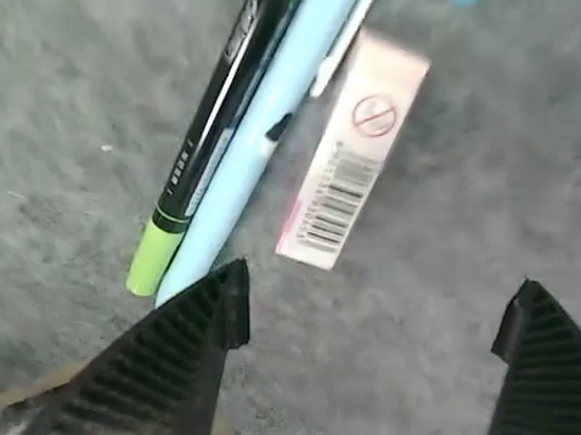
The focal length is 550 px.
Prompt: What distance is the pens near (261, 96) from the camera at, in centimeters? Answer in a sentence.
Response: The pens near (261, 96) lies at roughly 12.9cm from the camera.

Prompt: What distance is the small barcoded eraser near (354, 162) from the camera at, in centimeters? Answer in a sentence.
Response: The small barcoded eraser near (354, 162) lies at roughly 12.8cm from the camera.

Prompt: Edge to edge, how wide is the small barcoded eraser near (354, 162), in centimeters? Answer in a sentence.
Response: Side to side, the width of the small barcoded eraser near (354, 162) is about 1.6cm.

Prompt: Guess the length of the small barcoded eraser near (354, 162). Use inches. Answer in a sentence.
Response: In the real world, the longest dimension of the small barcoded eraser near (354, 162) is about 2.3in.

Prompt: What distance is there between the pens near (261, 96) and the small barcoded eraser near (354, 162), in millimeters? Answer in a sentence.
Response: The 3D distance between the pens near (261, 96) and the small barcoded eraser near (354, 162) comes to 27mm.

